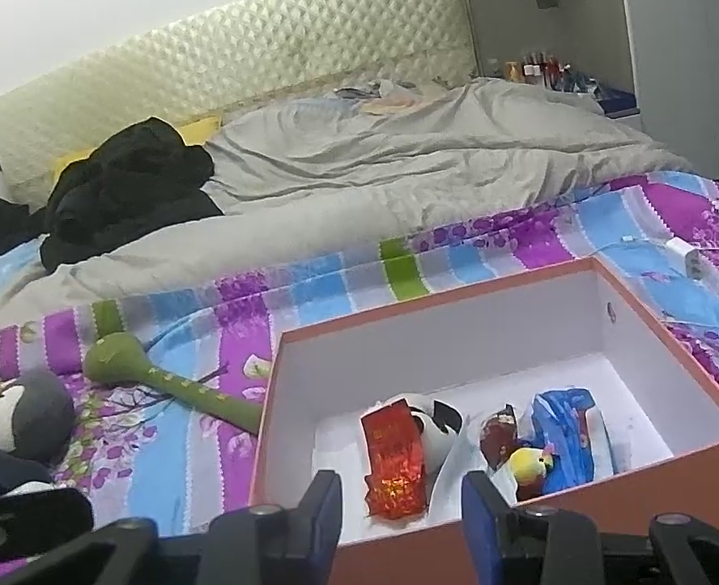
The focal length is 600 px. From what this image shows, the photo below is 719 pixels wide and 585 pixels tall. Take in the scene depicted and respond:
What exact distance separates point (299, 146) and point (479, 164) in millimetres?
432

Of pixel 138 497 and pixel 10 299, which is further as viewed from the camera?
pixel 10 299

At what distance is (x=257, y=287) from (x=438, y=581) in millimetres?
628

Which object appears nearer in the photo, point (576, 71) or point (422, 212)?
point (422, 212)

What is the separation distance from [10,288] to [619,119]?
75.32 inches

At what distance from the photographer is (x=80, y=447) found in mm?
709

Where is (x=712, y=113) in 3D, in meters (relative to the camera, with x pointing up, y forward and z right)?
(0.722, 1.962, 1.343)

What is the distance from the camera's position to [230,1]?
1976 mm

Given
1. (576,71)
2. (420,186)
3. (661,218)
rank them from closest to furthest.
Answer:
1. (661,218)
2. (420,186)
3. (576,71)

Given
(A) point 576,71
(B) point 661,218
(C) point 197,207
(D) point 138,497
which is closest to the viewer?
(D) point 138,497

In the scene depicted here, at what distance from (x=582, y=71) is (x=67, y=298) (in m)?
2.006

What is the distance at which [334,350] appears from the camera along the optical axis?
619 mm

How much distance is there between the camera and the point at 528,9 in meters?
2.117

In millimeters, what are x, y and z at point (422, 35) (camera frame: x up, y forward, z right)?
(946, 2058, 217)

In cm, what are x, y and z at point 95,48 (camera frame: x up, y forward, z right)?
(91.4, 195.0, -98.1)

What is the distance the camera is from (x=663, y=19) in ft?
5.783

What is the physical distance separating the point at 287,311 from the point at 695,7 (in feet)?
6.272

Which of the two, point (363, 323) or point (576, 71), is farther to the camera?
point (576, 71)

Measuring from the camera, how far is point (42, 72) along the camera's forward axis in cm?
193.8

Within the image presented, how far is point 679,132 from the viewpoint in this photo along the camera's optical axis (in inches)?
77.63

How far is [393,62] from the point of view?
2076 millimetres

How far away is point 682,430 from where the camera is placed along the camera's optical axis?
1.426 feet

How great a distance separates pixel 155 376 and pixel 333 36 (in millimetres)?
1613
